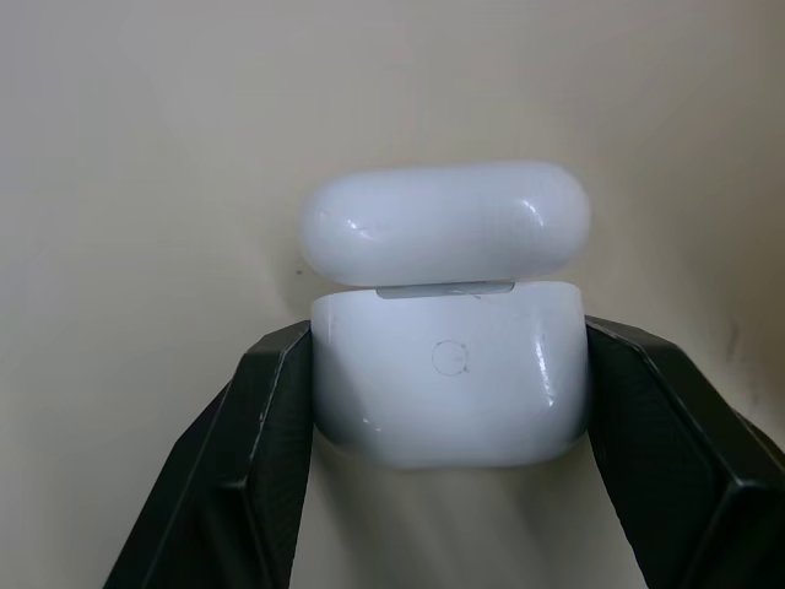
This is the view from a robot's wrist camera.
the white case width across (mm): 48
